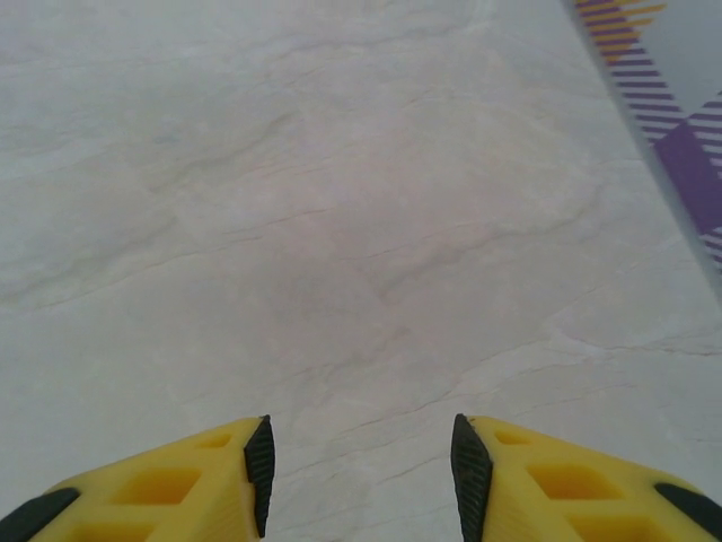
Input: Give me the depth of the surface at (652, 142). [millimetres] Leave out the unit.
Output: 380
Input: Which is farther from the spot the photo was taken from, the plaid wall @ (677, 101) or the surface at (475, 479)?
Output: plaid wall @ (677, 101)
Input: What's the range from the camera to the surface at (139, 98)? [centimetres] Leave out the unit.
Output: 26.3
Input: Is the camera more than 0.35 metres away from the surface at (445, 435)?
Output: No
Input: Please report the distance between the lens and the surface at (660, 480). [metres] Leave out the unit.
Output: 0.063
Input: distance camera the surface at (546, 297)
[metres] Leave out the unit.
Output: 0.256
